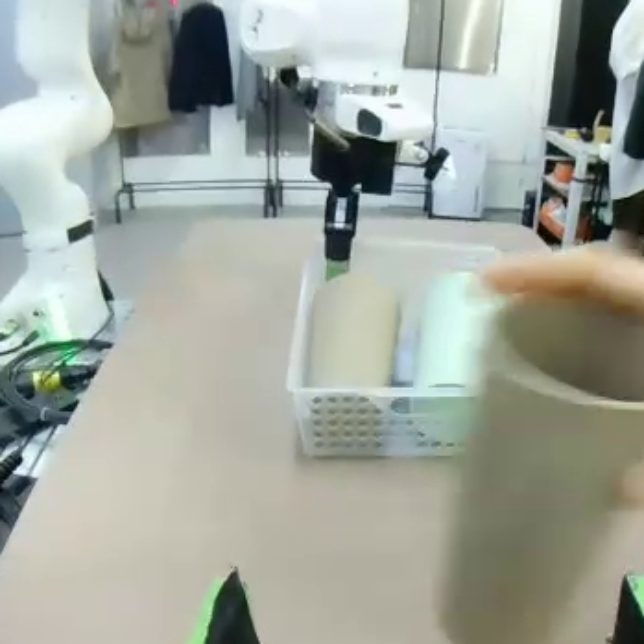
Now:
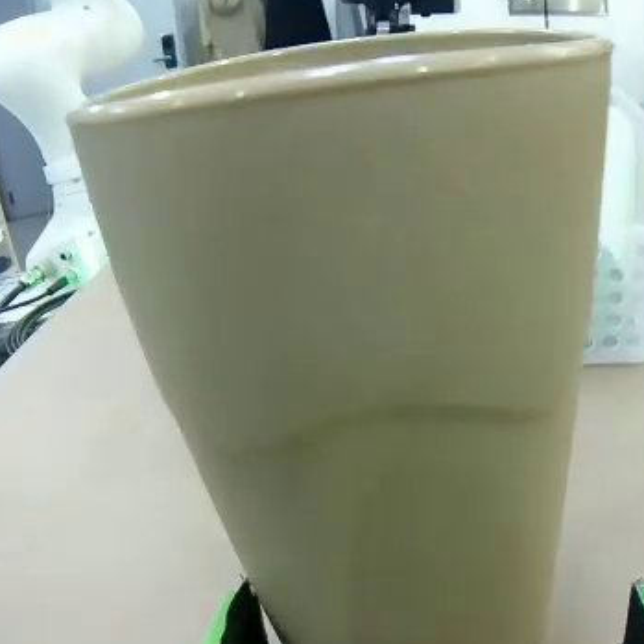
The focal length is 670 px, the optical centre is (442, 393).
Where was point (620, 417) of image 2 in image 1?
hidden
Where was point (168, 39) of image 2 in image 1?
hidden
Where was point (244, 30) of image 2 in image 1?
[151, 60]
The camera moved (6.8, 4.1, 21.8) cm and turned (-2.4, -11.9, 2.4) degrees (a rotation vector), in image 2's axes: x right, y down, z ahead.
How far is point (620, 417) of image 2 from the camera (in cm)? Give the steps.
Match in image 1: hidden, so can't triangulate
Estimated depth: about 27.5 cm
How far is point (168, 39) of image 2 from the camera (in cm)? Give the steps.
Match in image 1: hidden, so can't triangulate
Estimated depth: about 314.1 cm
